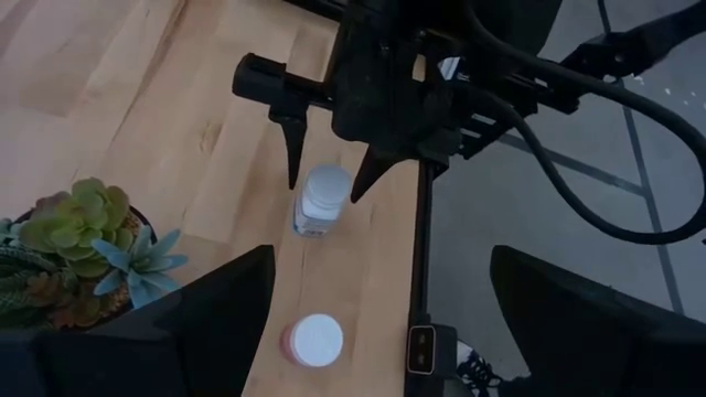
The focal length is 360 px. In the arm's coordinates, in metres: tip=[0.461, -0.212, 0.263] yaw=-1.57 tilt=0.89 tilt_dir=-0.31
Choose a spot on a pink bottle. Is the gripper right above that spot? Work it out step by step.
Pink bottle: pixel (311, 339)
Spot straight below the gripper: (265, 346)
Gap right in the image ≈ 0.024 m
Gap up in the image ≈ 0.000 m
Image right, in the arm's axes = (cos(yaw), sin(yaw)) = (cos(-1.57), sin(-1.57)) = (0.001, -1.000)
Image up, in the arm's axes = (-sin(yaw), cos(yaw)) = (1.000, 0.001)
Move = gap right · image right + gap up · image up = 0.024 · (0.001, -1.000) + 0.000 · (1.000, 0.001) = (0.000, -0.024) m
Goal = tip + move = (0.461, -0.212) + (0.000, -0.024) = (0.461, -0.236) m
Distance to move = √(0.000² + (-0.024)²) = 0.024 m
Lined up (within 0.02 m)? 0.024 ≥ 0.02, so no
